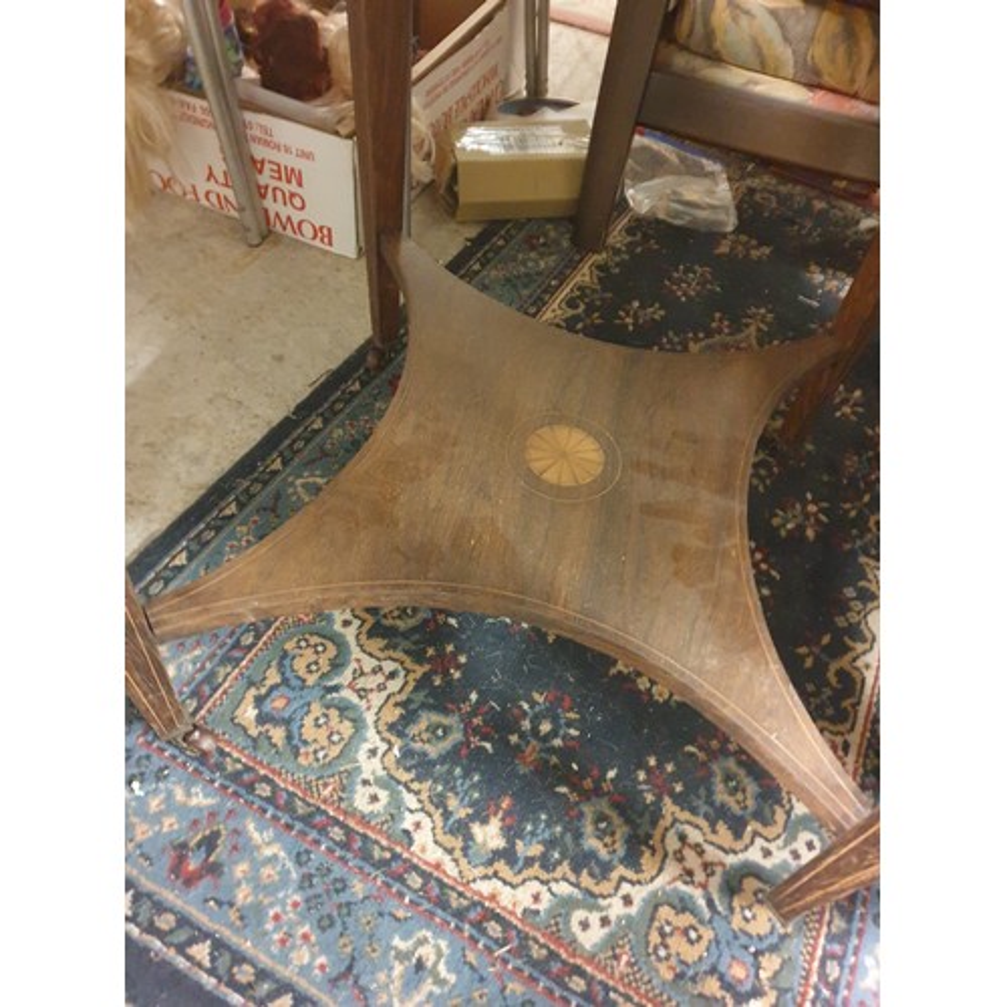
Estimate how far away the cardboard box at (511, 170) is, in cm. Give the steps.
Edges: (451, 168), (584, 168)
Actual size ≈ 21.7 cm
Apparent size = 584 - 451 = 133 px
Focal length ≈ 810 px
Distance from the camera = focal length * actual size / apparent size = 810 * 21.7 / 133 = 132.2 cm
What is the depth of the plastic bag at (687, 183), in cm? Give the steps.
Edges: (623, 174), (735, 205)
Actual size ≈ 20.3 cm
Apparent size = sqrt((735 - 623)^2 + (205 - 174)^2) = 116 px
Distance from the camera = focal length * actual size / apparent size = 810 * 20.3 / 116 = 141.8 cm
